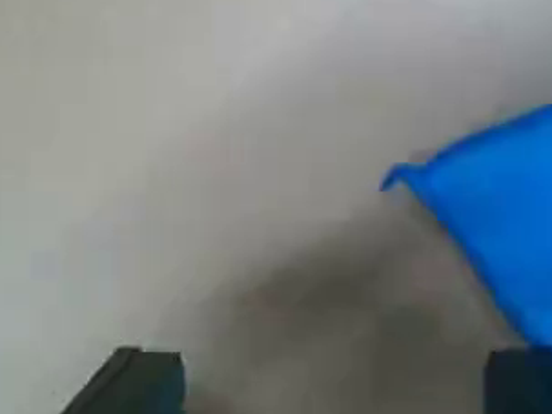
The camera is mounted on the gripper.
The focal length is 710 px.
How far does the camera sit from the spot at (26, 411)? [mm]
320 mm
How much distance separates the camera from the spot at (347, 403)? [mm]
293 mm
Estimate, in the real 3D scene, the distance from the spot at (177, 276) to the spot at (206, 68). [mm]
84 mm
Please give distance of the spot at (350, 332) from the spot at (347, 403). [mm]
30 mm
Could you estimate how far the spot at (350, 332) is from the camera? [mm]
286 mm
